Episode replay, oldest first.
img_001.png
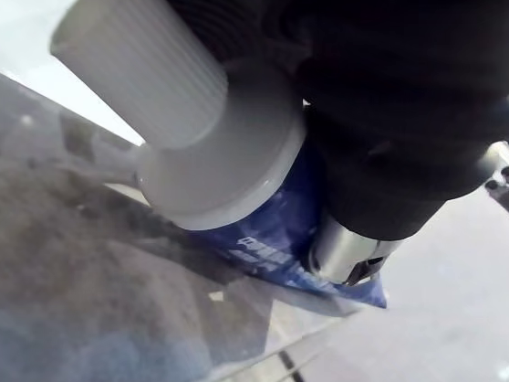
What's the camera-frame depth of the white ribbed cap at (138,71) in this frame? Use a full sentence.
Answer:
Measured from the camera, the white ribbed cap at (138,71) is 4.7 cm away.
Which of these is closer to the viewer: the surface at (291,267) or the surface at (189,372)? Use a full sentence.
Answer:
Of the surface at (291,267) and the surface at (189,372), the shallower in depth is the surface at (189,372).
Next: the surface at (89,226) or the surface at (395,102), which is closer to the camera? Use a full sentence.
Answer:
Comparing the surface at (89,226) with the surface at (395,102), the nearer to the camera is the surface at (395,102).
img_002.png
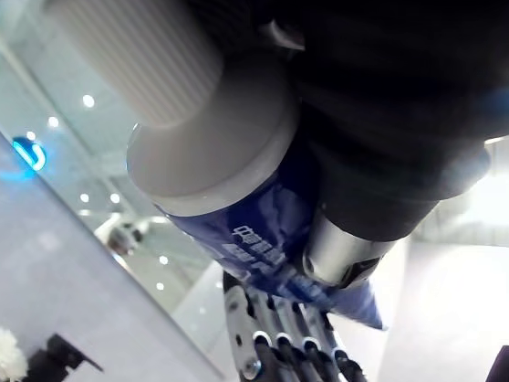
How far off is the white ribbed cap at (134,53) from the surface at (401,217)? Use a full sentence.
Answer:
The vector from the surface at (401,217) to the white ribbed cap at (134,53) has a length of 6.8 cm.
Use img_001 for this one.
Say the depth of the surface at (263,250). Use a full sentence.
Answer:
From where the picture was taken, the surface at (263,250) is about 7.3 cm away.
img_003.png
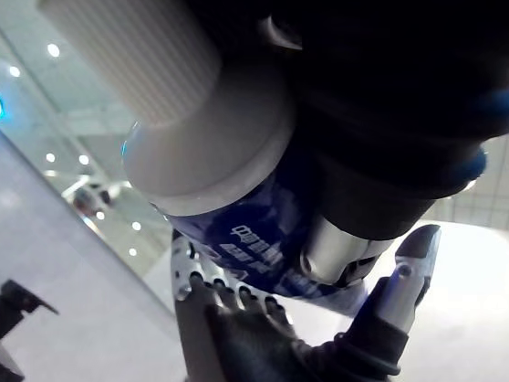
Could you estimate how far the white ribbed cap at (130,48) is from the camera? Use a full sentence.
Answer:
The distance from the camera to the white ribbed cap at (130,48) is 5.2 cm.
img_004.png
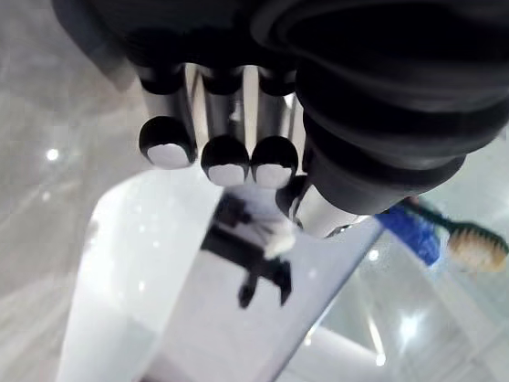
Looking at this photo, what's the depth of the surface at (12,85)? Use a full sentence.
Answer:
Looking through the camera, the surface at (12,85) is about 12.5 cm away.
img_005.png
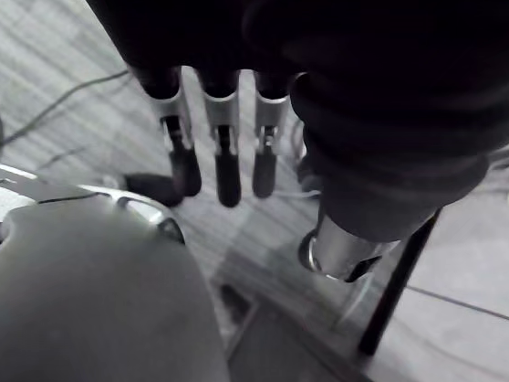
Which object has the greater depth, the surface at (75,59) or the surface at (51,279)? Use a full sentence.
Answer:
From the camera's viewpoint, the farther of the surface at (75,59) and the surface at (51,279) is the surface at (75,59).
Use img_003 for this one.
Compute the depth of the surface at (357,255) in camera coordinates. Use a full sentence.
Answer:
The surface at (357,255) has a depth from the camera of 8.1 cm.
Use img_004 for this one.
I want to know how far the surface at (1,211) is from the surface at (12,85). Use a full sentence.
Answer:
The estimated distance from the surface at (12,85) to the surface at (1,211) is 6.6 cm.
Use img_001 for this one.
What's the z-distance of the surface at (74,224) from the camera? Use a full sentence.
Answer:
From where the picture was taken, the surface at (74,224) is about 7.2 cm away.
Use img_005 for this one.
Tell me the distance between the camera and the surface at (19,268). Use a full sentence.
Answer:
The distance from the camera to the surface at (19,268) is 10.3 cm.
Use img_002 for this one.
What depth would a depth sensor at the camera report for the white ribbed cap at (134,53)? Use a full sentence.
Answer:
The distance between the lens and the white ribbed cap at (134,53) is 5.0 cm.
